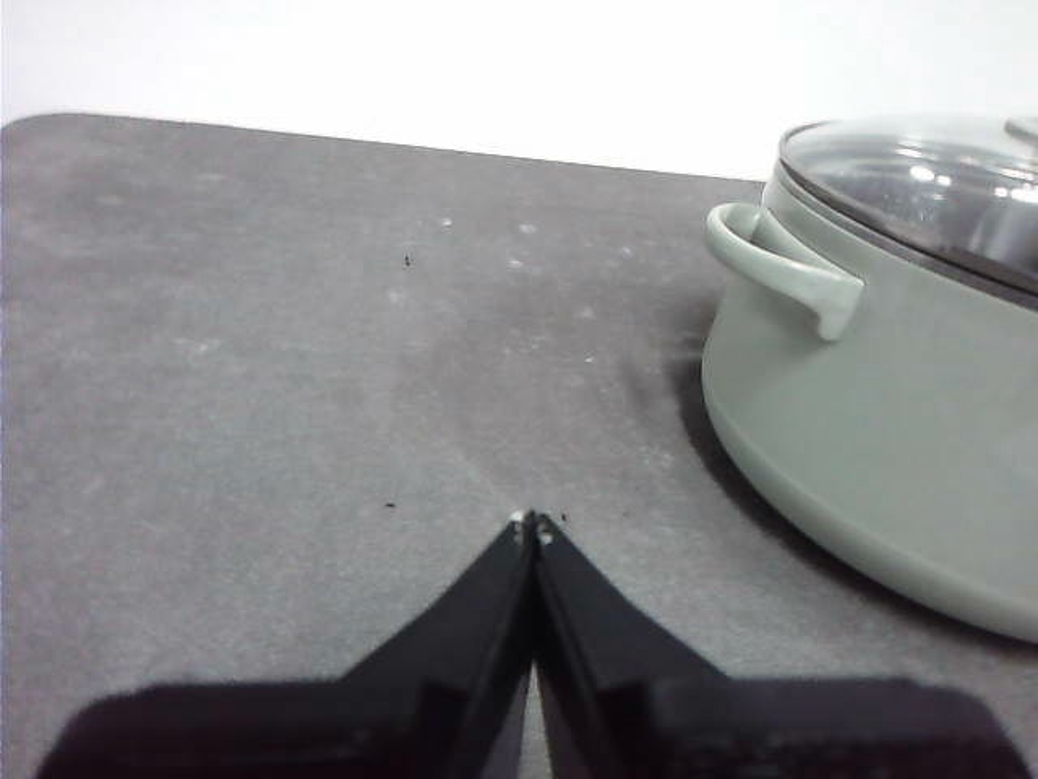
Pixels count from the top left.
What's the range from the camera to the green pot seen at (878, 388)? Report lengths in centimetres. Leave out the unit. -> 25.3
